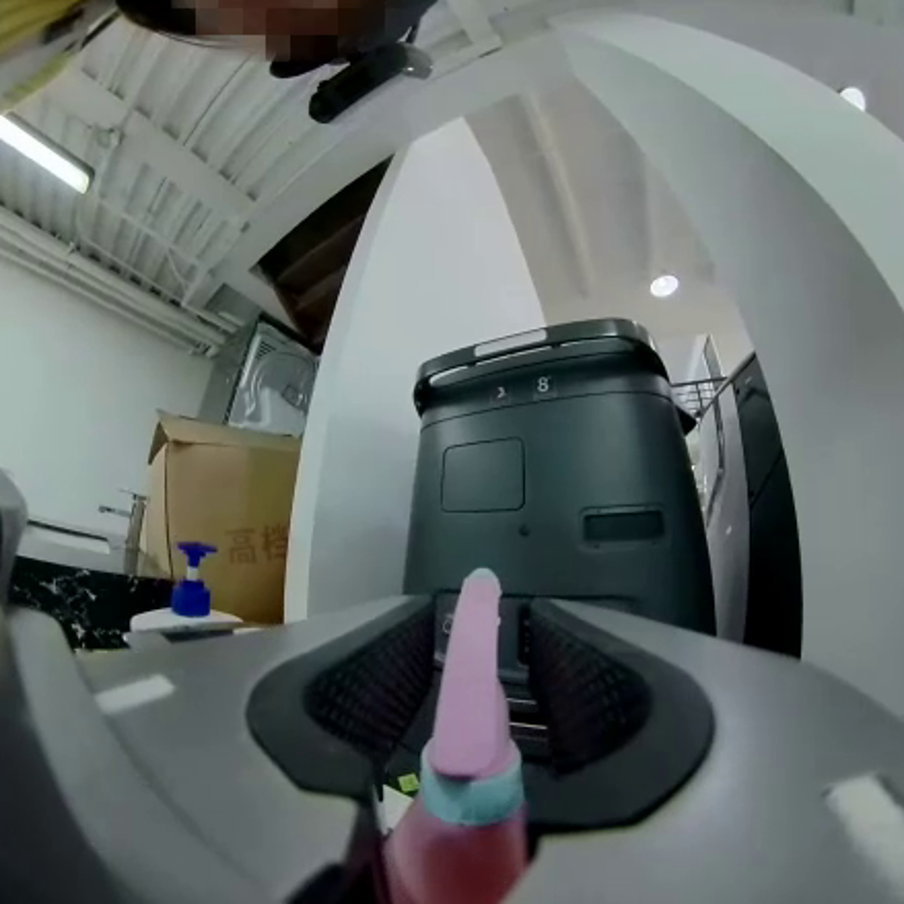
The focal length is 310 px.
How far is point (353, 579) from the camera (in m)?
0.641
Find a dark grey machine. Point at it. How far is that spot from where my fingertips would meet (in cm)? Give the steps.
Where the fingertips would meet: pixel (457, 595), depth ~ 10.7 cm
Dark grey machine: pixel (546, 466), depth ~ 48.5 cm
Forward = object depth - fingertip depth = 48.5 - 10.7 = 37.8 cm
Right of the fingertips ~ 11.9 cm
Down from the fingertips ~ -2.5 cm
Distance = sqrt(forward**2 + right**2 + down**2) = sqrt(37.8**2 + 11.9**2 + (-2.5)**2) = 39.7 cm
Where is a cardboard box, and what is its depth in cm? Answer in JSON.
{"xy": [229, 515], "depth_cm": 60.6}
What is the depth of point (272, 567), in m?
0.674
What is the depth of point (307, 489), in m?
0.617
